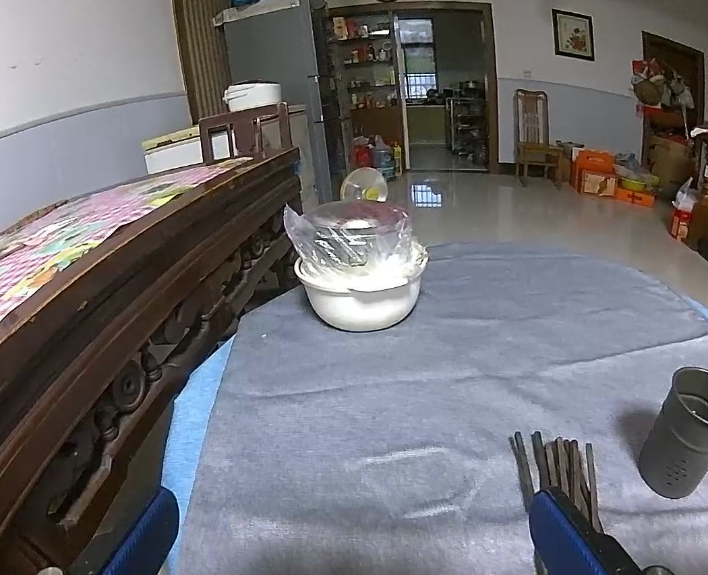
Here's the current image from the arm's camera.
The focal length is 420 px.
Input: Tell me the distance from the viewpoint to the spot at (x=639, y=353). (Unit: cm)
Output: 46.5 cm
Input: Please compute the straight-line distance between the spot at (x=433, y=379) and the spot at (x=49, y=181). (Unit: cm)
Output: 158.0 cm
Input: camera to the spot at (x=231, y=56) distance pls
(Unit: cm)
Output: 260.9 cm
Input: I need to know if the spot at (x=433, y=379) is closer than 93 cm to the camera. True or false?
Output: true
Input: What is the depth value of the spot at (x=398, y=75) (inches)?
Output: 166.5 in
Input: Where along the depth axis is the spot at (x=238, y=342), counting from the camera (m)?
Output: 0.557 m
